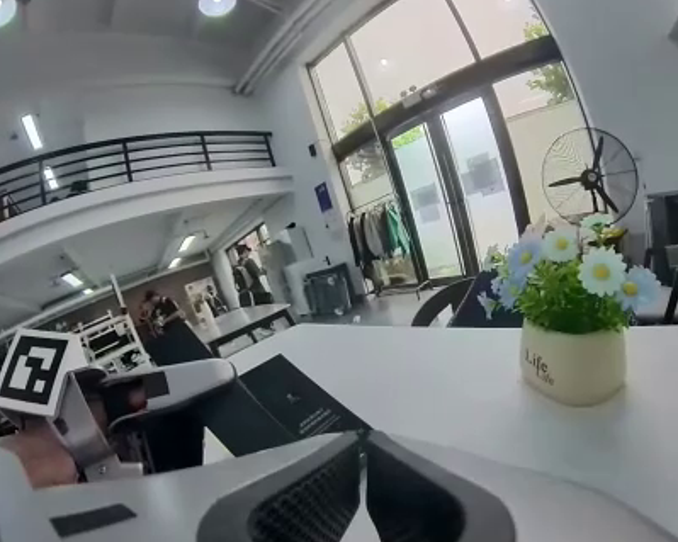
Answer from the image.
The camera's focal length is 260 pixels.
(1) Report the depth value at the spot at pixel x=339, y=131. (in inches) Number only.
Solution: 166.8
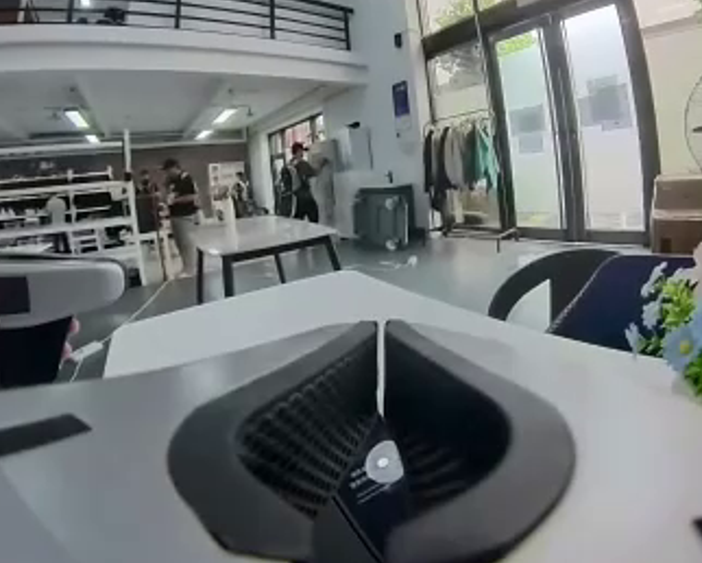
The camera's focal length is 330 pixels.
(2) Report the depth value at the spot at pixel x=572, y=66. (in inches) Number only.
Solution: 90.5
